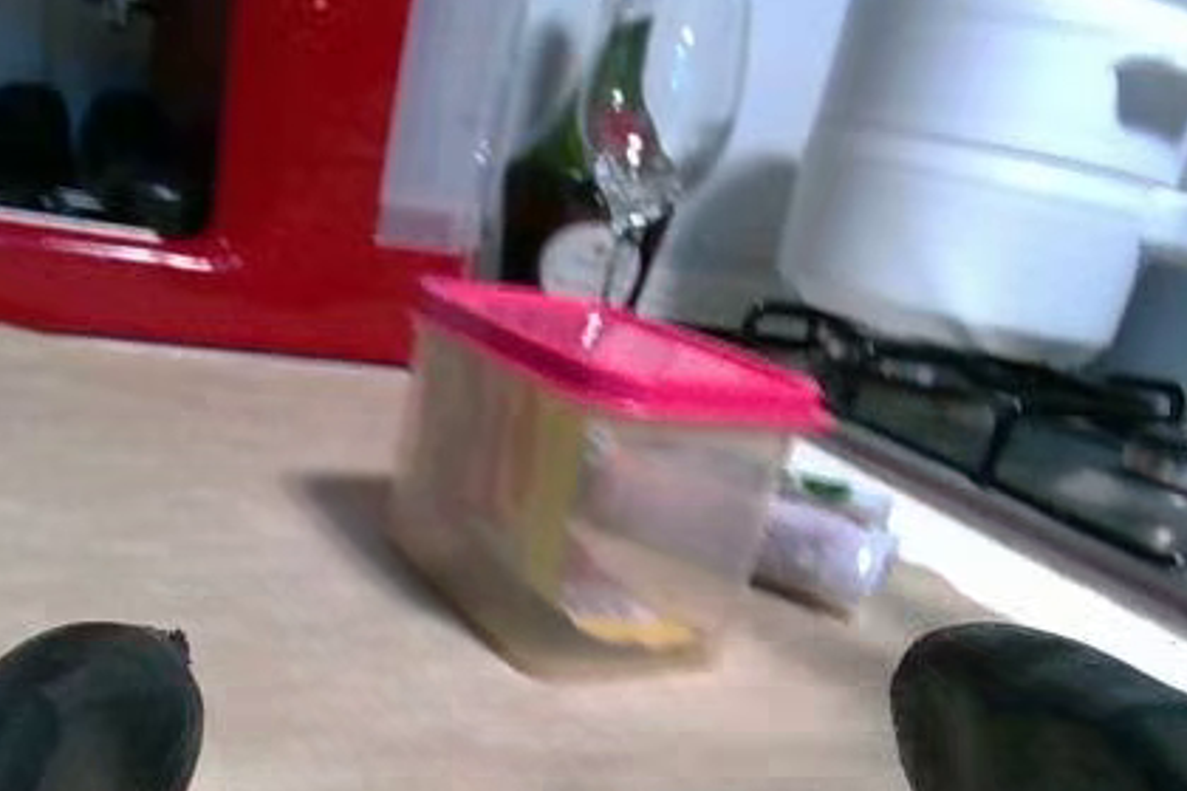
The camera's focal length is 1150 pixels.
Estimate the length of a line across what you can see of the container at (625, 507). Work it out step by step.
Real span ~ 9.0 cm
Opposite edges: (403, 431), (759, 553)
Span in the image = sqrt((759 - 403)**2 + (553 - 431)**2) = 376 px
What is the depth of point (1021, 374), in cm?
60.2
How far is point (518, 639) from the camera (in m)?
0.245
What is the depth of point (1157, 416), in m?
0.520
